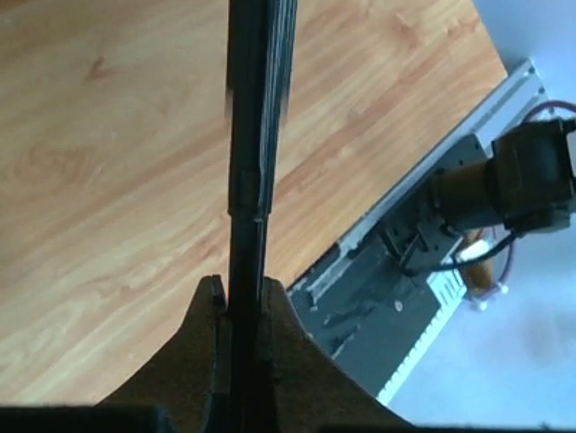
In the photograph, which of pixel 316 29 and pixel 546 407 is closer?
pixel 316 29

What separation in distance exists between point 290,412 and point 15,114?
1.108 feet

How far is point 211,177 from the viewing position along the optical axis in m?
0.447

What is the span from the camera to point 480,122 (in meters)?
0.704

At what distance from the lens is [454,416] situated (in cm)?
56.8

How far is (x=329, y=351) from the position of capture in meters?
0.481

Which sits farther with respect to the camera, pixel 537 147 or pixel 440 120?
pixel 440 120

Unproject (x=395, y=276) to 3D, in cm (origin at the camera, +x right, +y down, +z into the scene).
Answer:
(9.3, 5.3, 55.0)

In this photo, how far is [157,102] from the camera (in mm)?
427

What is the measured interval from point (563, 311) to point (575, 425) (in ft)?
0.414

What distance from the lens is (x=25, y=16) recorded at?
0.375 meters

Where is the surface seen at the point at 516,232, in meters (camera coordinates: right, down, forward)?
(0.195, 0.014, 0.545)

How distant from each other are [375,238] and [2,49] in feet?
1.086

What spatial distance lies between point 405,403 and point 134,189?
293 millimetres

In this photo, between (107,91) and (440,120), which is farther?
(440,120)

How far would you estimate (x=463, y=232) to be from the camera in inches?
23.78

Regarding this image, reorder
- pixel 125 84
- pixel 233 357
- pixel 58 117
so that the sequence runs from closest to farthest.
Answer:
pixel 233 357, pixel 58 117, pixel 125 84

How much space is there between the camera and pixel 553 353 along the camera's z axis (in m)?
0.707

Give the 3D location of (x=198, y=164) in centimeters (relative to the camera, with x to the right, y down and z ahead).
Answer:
(-6.4, -3.7, 44.1)

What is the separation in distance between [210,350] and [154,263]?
31.3cm

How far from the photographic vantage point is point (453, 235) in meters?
0.602

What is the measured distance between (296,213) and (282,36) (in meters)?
0.398

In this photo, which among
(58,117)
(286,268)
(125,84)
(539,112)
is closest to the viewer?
(58,117)
